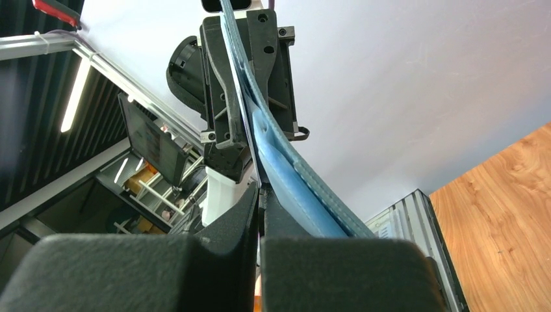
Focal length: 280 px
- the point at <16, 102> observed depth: 247 centimetres.
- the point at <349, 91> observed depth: 62 centimetres.
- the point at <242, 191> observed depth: 41 centimetres.
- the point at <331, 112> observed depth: 65 centimetres.
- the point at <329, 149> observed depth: 70 centimetres.
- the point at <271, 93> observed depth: 21 centimetres.
